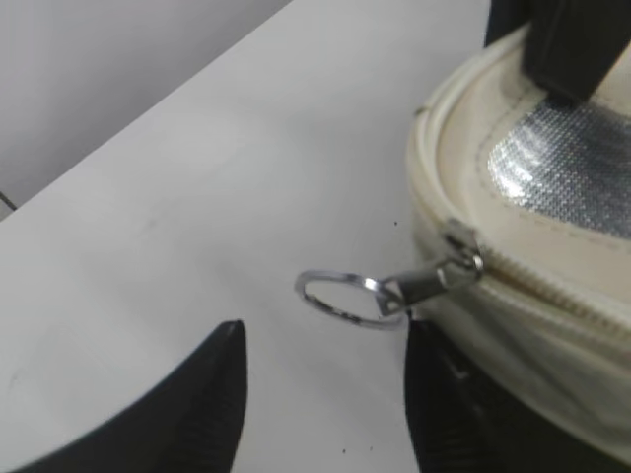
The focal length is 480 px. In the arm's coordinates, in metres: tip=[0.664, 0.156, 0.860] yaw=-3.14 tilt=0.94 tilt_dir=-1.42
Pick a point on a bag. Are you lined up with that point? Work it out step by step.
Bag: pixel (532, 247)
Spot straight below the gripper: (372, 435)
Error right in the image ≈ 0.045 m
Error up in the image ≈ 0.012 m
Image right, in the arm's axes = (cos(yaw), sin(yaw)) = (cos(-3.14), sin(-3.14)) = (-1.000, -0.002)
Image up, in the arm's axes = (-sin(yaw), cos(yaw)) = (0.002, -1.000)
Move = error right × image right + error up × image up = 0.045 × (-1.000, -0.002) + 0.012 × (0.002, -1.000) = (-0.045, -0.012) m
Target = tip + move = (0.664, 0.156) + (-0.045, -0.012) = (0.619, 0.144) m
Distance to move = √((-0.045)² + (-0.012)²) = 0.047 m
Lined up (within 0.02 m)? 0.047 ≥ 0.02, so no
